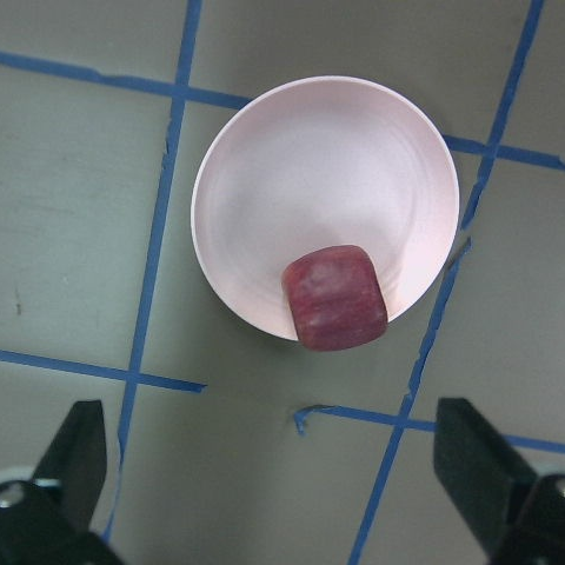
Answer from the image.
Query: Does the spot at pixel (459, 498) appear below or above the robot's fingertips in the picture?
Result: Below
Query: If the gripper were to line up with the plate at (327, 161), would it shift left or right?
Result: Right
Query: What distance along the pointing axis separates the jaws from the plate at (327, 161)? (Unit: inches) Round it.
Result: ~11 in
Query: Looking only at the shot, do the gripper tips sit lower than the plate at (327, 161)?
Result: Yes
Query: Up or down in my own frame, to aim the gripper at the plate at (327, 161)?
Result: Up
